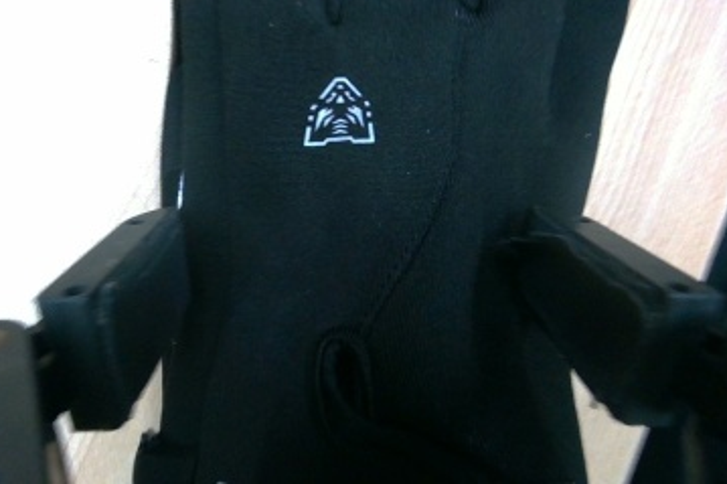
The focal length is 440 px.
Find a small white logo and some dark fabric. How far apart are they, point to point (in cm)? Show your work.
Small white logo: pixel (341, 124), depth ≈ 8.9 cm
Dark fabric: pixel (363, 369), depth ≈ 9.2 cm
Difference across the image ≈ 5.1 cm
Depth difference = 9.2 - 8.9 = 0.3 cm
Distance = √(difference across the image² + depth difference²) = √(5.1² + 0.3²) = 5.1 cm
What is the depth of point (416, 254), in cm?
9.2
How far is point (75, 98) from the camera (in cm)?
10.3
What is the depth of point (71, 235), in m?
0.102
